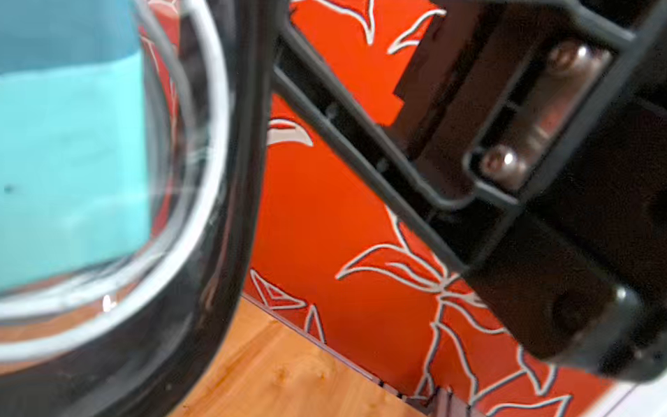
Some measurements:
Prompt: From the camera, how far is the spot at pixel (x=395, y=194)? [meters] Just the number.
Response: 0.110

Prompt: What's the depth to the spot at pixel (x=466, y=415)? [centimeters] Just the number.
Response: 70.6

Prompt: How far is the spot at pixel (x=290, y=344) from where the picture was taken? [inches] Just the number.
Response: 25.9

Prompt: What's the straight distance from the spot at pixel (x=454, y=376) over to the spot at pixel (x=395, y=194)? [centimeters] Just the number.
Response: 68.8

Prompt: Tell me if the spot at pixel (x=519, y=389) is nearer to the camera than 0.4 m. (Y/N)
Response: N

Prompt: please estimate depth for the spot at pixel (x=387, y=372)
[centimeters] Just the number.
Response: 75.6

